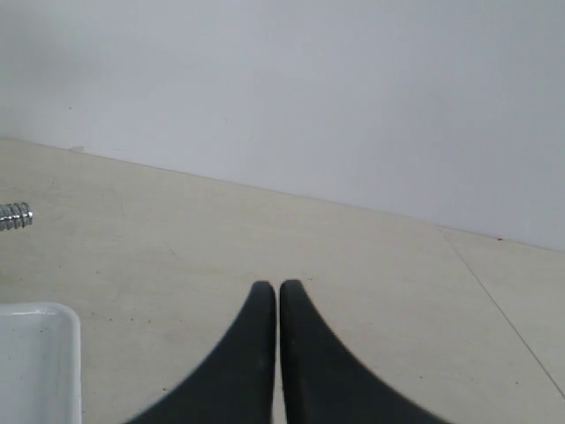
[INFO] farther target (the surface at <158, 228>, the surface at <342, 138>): the surface at <342, 138>
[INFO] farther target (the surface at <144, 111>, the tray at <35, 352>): the surface at <144, 111>
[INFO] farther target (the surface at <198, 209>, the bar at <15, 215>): the surface at <198, 209>
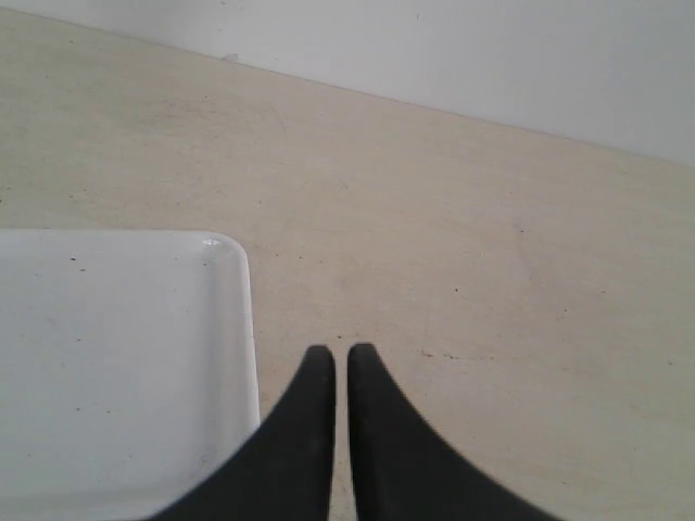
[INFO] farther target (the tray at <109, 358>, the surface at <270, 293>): the surface at <270, 293>
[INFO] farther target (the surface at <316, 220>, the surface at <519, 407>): the surface at <316, 220>
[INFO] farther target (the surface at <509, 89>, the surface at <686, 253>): the surface at <509, 89>
